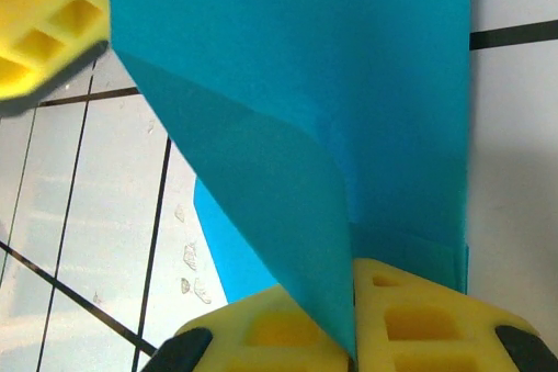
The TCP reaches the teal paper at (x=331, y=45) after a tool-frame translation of 0 inches left, 2 inches up and 2 inches forward.
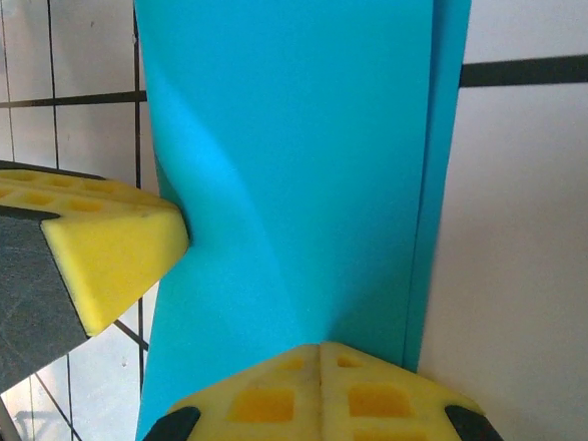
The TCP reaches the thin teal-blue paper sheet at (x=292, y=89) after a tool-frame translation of 0 inches left, 2 inches up and 1 inch forward.
